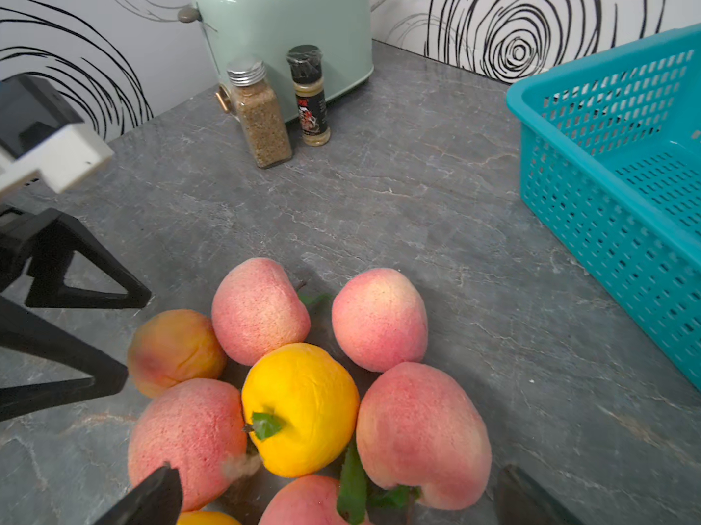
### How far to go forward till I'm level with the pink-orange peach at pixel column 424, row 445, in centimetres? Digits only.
5.3

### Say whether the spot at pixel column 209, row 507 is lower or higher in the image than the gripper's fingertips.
lower

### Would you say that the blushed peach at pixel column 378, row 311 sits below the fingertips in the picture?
no

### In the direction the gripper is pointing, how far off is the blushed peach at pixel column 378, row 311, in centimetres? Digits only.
12.7

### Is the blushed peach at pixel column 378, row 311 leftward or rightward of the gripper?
right

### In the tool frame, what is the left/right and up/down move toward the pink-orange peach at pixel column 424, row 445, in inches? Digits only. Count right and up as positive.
(1.8, -2.9)

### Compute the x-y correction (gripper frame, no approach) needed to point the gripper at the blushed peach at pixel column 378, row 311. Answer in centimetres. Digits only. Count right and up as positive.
(2.7, -4.4)

